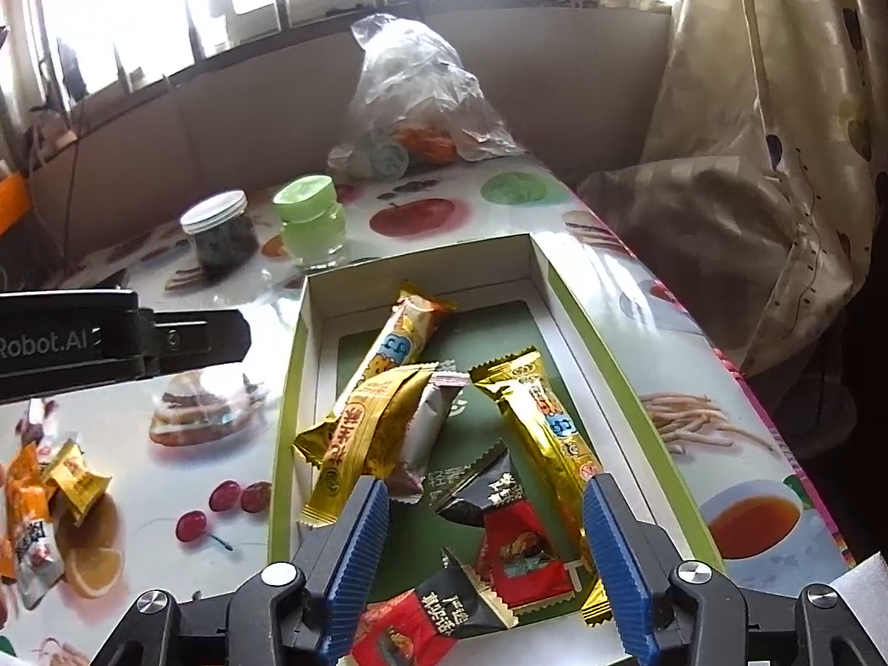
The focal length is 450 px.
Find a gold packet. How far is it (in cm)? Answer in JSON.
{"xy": [379, 409], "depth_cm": 17.5}
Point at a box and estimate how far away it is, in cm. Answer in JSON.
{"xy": [502, 279], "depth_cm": 29.7}
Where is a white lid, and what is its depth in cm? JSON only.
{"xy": [223, 206], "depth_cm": 35.6}
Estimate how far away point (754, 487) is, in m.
0.171
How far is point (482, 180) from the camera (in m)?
0.459
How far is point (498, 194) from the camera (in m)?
0.423
